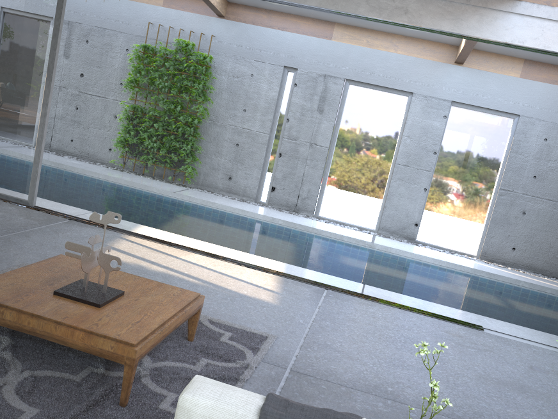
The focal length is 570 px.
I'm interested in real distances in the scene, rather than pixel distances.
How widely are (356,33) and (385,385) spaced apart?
7.23 metres

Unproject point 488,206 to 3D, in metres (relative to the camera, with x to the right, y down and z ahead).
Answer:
(3.55, -0.05, 9.58)

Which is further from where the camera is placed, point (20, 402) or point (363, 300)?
point (363, 300)

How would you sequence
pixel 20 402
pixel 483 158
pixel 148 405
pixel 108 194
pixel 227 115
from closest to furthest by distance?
pixel 20 402
pixel 148 405
pixel 108 194
pixel 483 158
pixel 227 115

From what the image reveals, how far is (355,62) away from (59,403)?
8.05m

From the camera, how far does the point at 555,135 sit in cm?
918

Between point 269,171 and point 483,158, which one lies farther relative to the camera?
point 269,171

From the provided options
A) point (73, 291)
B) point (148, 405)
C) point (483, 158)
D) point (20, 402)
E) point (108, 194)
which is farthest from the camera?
point (483, 158)

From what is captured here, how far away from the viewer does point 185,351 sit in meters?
3.71

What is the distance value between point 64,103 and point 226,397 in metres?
9.85

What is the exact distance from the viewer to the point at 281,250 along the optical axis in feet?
24.5

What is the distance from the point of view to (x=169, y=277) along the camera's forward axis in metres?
5.15

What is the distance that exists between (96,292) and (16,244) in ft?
7.10

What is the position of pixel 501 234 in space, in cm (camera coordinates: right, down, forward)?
(375, 43, 952)

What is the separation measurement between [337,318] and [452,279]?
3.48 m

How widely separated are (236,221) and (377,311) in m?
3.60

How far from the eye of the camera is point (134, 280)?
12.5 feet

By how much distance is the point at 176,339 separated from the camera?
386 centimetres

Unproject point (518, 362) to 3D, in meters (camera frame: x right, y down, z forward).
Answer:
(2.10, 1.34, 4.95)

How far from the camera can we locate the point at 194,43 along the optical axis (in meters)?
10.0

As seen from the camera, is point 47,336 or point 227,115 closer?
point 47,336

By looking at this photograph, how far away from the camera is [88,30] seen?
10589 mm

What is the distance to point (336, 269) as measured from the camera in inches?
278
